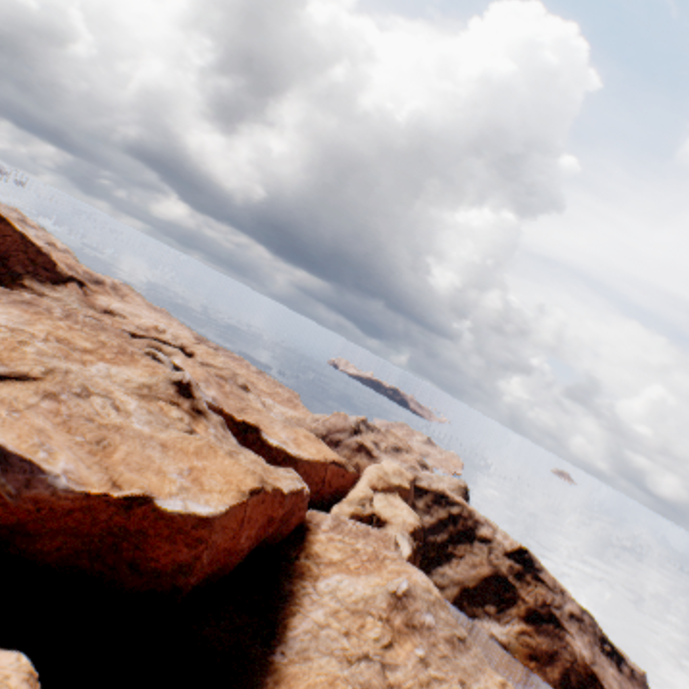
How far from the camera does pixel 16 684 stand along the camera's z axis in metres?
27.9

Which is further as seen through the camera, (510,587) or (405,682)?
(510,587)

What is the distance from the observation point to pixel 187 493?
41.2 m

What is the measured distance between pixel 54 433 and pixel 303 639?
2191 centimetres

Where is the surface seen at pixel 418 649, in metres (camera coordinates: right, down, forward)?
(5.58, 21.41, 48.78)

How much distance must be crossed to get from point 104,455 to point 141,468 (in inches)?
94.4

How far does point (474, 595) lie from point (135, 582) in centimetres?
5028

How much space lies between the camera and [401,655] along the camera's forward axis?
4807 cm

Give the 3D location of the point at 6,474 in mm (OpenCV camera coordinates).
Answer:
(-16283, 5919, 32557)

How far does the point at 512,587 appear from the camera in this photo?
78990 millimetres

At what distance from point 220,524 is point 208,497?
1865 millimetres

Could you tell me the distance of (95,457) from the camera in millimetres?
40145

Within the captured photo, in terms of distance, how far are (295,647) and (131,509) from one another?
16.2 metres

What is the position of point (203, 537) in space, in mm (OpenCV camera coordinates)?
(-8398, 11235, 40542)

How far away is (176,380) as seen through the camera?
6018 centimetres

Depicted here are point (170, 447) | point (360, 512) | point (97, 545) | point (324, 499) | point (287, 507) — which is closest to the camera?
point (97, 545)

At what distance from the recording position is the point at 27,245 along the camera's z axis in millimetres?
73525

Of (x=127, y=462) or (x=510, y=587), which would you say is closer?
(x=127, y=462)

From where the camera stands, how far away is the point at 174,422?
54.7 metres

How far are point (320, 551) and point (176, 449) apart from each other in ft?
65.9

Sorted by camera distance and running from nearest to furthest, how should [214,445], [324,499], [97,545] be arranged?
1. [97,545]
2. [214,445]
3. [324,499]

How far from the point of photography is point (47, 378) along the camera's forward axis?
141 ft

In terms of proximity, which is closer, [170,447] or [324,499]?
[170,447]
